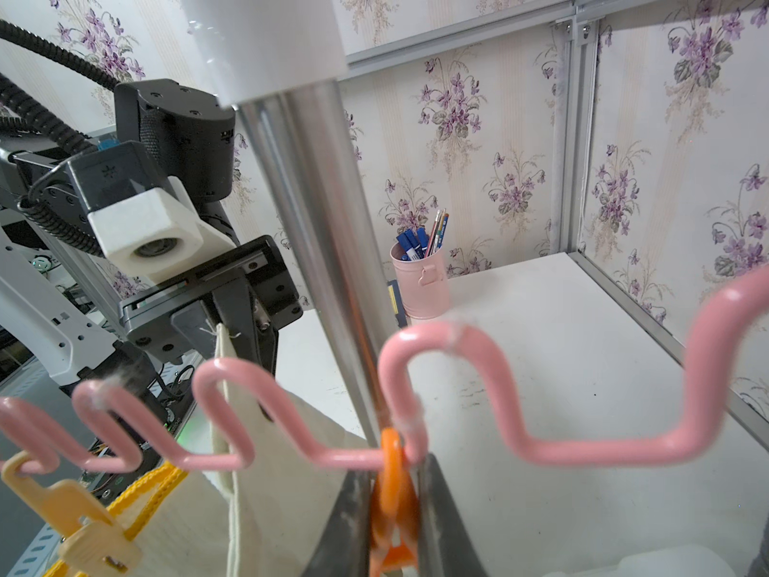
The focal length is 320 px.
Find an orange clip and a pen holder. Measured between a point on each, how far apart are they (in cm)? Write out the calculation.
Orange clip: pixel (395, 503), depth ~ 7.3 cm
Pen holder: pixel (421, 275), depth ~ 53.7 cm
Gap in the image plane ~ 8.1 cm
Depth gap = 53.7 - 7.3 = 46.4 cm
Distance = sqrt(gap in the image plane**2 + depth gap**2) = sqrt(8.1**2 + 46.4**2) = 47.1 cm
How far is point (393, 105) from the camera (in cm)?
58.4
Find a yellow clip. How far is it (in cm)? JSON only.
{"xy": [97, 549], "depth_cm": 15.1}
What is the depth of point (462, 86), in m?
0.571
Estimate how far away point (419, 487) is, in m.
0.076
